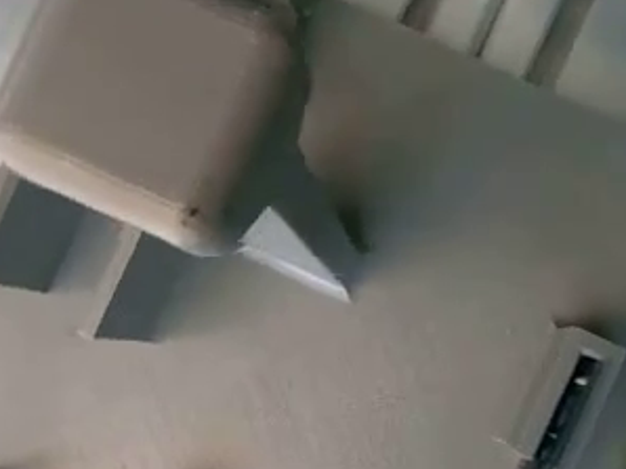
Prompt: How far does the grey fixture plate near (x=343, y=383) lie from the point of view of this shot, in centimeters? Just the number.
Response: 23

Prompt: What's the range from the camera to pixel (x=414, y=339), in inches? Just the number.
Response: 9

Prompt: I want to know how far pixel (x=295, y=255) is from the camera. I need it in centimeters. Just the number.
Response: 18

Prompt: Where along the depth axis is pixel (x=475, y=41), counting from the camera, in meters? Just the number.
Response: 0.24

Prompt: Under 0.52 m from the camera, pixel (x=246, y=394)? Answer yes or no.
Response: Yes

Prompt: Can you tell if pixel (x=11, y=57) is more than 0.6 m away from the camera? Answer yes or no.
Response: No

